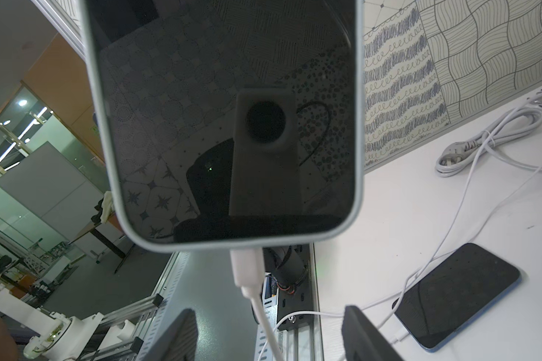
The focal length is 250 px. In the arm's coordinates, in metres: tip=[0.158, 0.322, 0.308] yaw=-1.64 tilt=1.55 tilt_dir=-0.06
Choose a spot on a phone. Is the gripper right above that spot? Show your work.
Phone: pixel (473, 278)
Where the gripper would land: (269, 321)
Gap right in the picture ≈ 0.141 m
Gap up in the picture ≈ 0.171 m
Picture right, in the arm's axes = (cos(yaw), sin(yaw)) = (cos(-1.64), sin(-1.64)) = (-0.069, -0.998)
Picture up, in the arm's axes = (-sin(yaw), cos(yaw)) = (0.998, -0.069)
Move = gap right * picture right + gap up * picture up = 0.141 * (-0.069, -0.998) + 0.171 * (0.998, -0.069) = (0.161, -0.153) m
New position = tip + move = (0.158, 0.322) + (0.161, -0.153) = (0.319, 0.169) m
Distance to move = sqrt(0.161^2 + (-0.153)^2) = 0.222 m
Lined up (within 0.02 m)? 0.222 >= 0.02, so no
